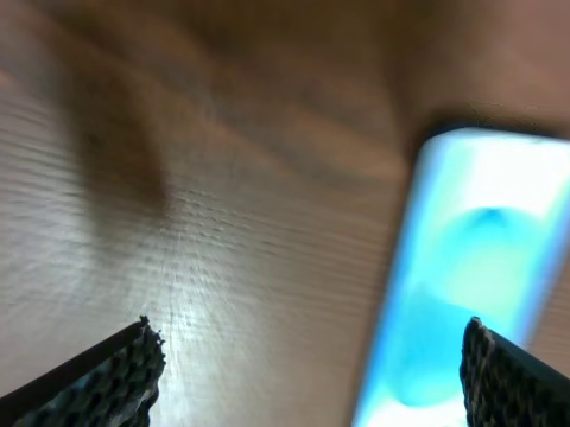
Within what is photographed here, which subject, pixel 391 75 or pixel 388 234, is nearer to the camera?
pixel 391 75

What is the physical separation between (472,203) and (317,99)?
7.5 centimetres

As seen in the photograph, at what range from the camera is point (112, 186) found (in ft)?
0.395

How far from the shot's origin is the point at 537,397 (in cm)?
6.8

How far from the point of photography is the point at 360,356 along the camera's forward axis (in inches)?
6.67

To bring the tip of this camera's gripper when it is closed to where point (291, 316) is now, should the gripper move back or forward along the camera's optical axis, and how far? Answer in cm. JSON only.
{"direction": "forward", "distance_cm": 5.8}

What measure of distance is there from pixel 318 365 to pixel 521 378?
0.340ft

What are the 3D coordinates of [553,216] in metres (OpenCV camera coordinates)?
(0.125, 0.001, 0.169)

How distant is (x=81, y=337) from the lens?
0.135 metres

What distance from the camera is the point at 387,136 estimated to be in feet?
0.445

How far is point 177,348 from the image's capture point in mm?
146

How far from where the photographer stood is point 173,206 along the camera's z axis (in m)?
0.127

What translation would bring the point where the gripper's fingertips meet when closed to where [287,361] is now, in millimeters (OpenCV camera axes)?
(-5, 28, 66)

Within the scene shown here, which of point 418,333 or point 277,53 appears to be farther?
point 418,333

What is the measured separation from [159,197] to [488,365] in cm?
10.3

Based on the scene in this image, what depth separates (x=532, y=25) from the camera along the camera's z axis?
133 mm

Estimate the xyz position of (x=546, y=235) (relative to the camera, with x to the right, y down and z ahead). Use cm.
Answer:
(12.4, 1.0, 17.2)

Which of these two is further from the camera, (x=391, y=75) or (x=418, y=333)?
(x=418, y=333)

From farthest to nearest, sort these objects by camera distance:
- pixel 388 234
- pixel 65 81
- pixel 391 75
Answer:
1. pixel 388 234
2. pixel 391 75
3. pixel 65 81

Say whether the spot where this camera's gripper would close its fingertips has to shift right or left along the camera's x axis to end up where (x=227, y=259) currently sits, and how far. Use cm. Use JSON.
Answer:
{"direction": "left", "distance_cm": 2.7}

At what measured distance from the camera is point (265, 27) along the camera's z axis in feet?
0.375

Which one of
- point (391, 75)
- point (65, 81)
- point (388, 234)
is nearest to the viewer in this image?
point (65, 81)

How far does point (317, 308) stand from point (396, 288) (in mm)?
34

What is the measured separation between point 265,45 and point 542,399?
11.1 cm

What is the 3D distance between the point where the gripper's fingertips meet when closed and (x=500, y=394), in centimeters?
4.4

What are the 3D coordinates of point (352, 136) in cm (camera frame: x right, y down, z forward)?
(2.3, -2.7, 13.3)

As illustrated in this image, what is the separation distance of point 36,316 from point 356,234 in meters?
0.111
